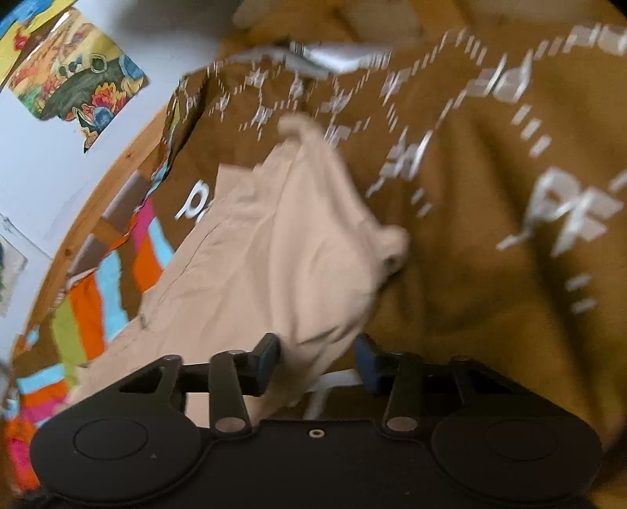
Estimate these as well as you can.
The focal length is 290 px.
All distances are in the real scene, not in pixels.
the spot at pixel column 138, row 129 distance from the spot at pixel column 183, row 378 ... 28.1 inches.
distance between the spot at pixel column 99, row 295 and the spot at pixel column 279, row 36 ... 25.0 inches.
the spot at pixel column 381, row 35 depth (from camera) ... 11.2 inches.
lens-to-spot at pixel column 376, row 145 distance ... 6.9 inches.
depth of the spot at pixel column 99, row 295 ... 20.2 inches.
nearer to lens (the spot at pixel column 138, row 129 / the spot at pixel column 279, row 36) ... The spot at pixel column 279, row 36.
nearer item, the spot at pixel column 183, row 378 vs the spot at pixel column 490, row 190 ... The spot at pixel column 183, row 378.
